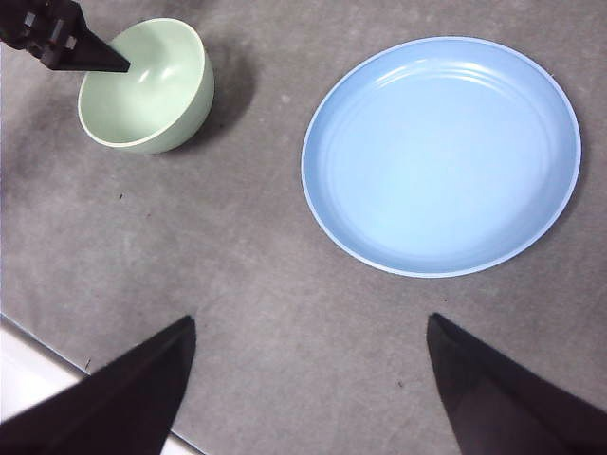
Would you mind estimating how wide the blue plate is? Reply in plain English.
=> Something like 199 millimeters.
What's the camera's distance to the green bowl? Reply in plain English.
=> Close to 431 millimeters.
